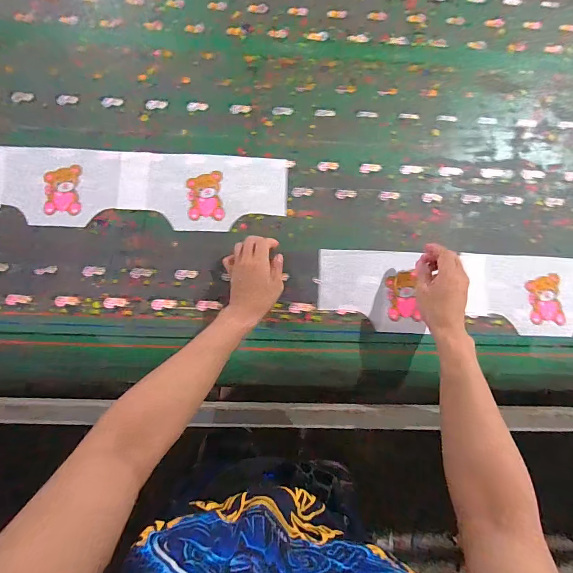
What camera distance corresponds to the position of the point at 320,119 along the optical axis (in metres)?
0.621

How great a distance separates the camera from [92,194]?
58.7cm

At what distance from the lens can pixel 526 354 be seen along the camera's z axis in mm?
567

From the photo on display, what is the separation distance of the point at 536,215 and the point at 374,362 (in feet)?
1.286

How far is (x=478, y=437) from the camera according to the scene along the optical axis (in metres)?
0.419

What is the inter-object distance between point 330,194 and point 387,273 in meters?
0.169

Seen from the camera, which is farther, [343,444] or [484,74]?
[343,444]

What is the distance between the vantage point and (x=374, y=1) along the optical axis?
0.654 meters

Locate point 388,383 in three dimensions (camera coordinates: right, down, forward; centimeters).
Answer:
(17.0, 16.2, 57.1)

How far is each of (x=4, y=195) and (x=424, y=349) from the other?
29.41 inches

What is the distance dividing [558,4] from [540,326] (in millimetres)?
629

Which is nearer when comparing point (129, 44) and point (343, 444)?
point (129, 44)

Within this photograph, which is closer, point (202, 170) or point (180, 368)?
point (180, 368)

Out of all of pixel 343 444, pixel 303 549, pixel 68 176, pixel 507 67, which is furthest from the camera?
pixel 343 444

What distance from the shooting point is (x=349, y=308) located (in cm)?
57.4

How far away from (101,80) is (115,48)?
6.5cm

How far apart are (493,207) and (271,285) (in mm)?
424

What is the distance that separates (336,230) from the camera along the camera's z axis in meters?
0.591

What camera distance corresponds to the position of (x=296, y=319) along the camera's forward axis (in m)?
0.574

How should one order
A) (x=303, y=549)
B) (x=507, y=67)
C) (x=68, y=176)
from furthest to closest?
(x=507, y=67), (x=68, y=176), (x=303, y=549)

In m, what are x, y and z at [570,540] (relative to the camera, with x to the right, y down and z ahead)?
(1.129, 1.010, 1.360)

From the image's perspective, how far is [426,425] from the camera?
0.552m

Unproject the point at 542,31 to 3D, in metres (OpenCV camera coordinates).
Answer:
(0.491, -0.489, 0.656)
